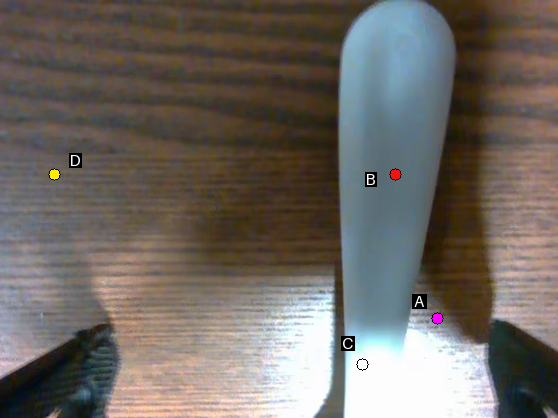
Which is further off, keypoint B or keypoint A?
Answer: Keypoint A
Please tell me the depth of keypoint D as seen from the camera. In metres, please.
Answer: 0.085 metres
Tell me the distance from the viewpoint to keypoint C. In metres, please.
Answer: 0.091 metres
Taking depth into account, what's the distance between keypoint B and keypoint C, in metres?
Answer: 0.048 metres
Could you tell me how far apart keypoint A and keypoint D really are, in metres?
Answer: 0.099 metres
